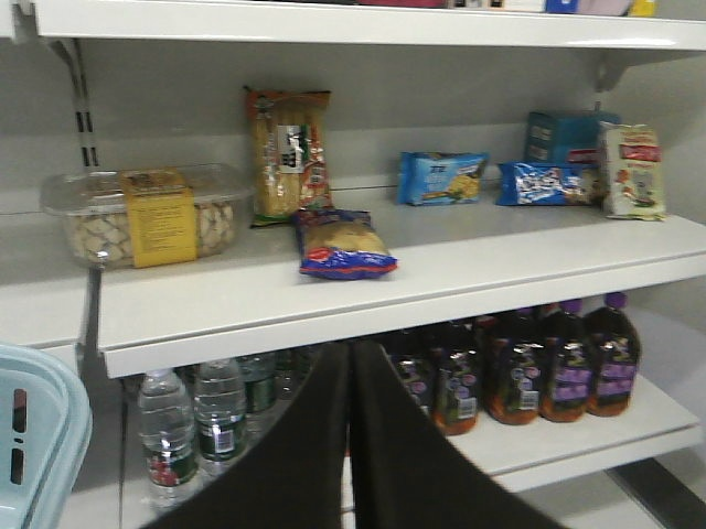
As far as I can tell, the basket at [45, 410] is 37 centimetres from the camera.
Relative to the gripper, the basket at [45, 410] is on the left.
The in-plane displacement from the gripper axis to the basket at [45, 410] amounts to 20 centimetres to the left and 17 centimetres down.
